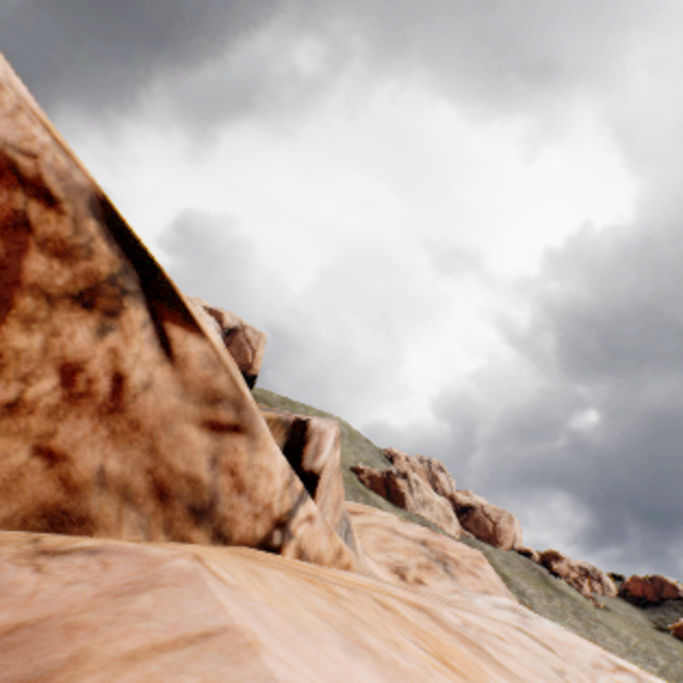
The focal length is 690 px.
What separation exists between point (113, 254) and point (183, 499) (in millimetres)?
2699

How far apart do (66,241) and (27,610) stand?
3.96m

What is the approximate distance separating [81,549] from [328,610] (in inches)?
77.2

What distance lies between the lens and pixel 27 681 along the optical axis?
326cm

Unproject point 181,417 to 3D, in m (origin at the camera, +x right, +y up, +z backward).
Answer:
(-1.72, -0.87, -7.81)

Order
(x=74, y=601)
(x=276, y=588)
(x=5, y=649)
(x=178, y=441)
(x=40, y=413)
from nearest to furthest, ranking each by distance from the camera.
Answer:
(x=5, y=649), (x=74, y=601), (x=276, y=588), (x=40, y=413), (x=178, y=441)

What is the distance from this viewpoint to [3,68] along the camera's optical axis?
24.4ft

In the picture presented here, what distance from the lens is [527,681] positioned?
6.95 metres

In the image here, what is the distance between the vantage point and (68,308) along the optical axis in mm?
7113

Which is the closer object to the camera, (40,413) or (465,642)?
(40,413)

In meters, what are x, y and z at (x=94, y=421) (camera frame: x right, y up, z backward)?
(-2.37, -0.82, -6.98)

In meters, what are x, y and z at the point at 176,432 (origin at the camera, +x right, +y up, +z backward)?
(-1.75, -1.03, -7.71)

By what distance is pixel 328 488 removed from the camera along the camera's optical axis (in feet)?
48.7

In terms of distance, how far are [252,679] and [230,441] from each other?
5.33 meters

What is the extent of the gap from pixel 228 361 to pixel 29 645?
206 inches

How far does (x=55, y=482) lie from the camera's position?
257 inches

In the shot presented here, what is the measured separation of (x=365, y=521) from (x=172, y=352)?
21.9 meters

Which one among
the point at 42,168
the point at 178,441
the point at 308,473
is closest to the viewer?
the point at 42,168

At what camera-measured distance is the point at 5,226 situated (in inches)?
266

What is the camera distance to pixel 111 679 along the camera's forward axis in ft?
10.4

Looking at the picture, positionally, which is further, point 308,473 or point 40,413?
point 308,473

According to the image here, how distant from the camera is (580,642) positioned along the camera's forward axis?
21568 mm
